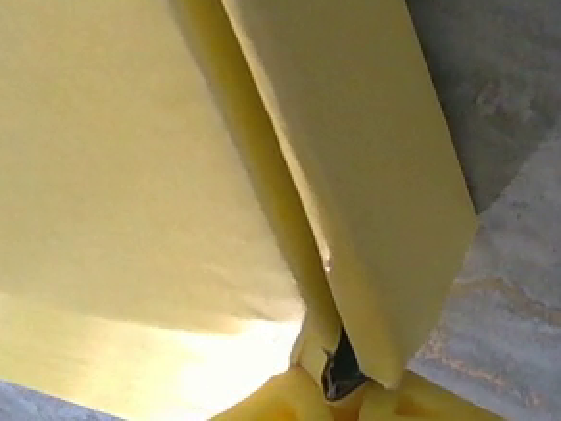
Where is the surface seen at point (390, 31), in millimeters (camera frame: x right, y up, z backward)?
(13, 22, -88)

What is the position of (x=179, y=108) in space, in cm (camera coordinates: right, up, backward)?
(-1.2, 1.2, -9.1)

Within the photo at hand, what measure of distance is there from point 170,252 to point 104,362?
0.132 feet

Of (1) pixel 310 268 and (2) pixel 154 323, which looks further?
(2) pixel 154 323

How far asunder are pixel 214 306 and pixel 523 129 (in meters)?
0.05

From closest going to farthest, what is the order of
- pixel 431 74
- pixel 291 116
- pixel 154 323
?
pixel 291 116
pixel 431 74
pixel 154 323

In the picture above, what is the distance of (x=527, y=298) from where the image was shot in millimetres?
104

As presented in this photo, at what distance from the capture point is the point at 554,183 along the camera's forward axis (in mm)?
93

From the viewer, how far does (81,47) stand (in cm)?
9.7

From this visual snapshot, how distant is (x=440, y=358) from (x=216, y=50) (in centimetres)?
6.4

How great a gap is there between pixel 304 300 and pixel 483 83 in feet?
0.12

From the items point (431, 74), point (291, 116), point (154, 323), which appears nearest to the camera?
point (291, 116)

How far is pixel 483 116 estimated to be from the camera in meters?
0.10

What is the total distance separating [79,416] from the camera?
0.21 meters

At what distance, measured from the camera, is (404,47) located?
0.09 metres

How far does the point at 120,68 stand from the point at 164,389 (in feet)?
0.20

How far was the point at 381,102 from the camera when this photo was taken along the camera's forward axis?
8.6 centimetres

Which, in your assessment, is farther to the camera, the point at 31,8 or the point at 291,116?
the point at 31,8

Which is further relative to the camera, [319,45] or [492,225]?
[492,225]

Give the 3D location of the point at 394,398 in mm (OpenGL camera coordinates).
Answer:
(13, -21, -85)

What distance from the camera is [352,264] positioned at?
3.28 inches

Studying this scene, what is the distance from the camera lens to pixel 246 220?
0.09m
